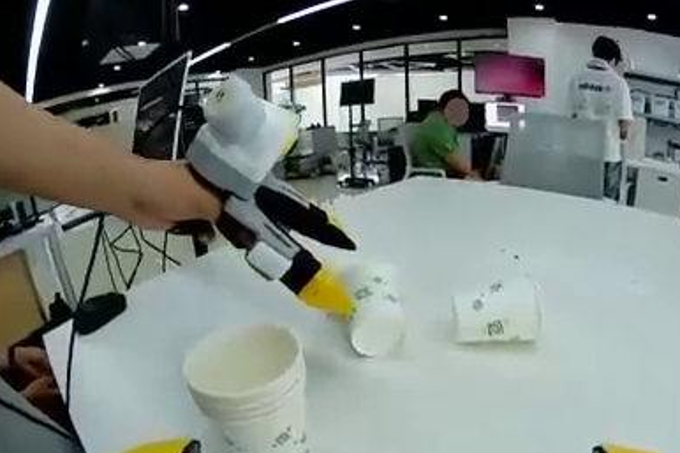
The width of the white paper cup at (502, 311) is 6 centimeters.
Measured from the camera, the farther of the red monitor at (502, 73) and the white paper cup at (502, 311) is the red monitor.
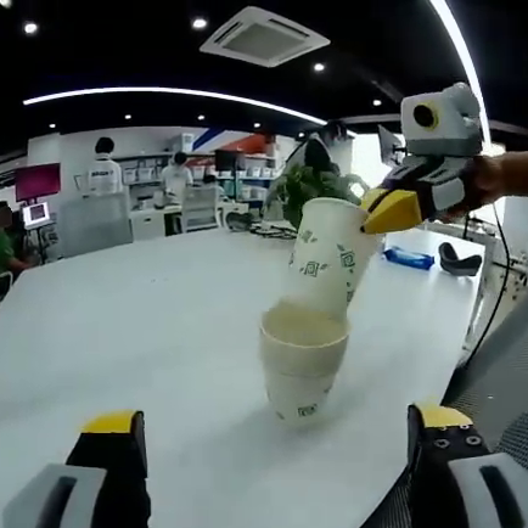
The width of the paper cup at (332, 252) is 6 centimeters.
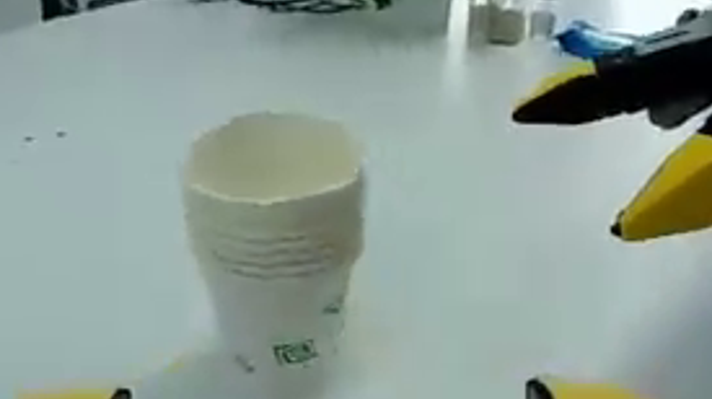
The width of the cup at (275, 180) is 6 centimeters.
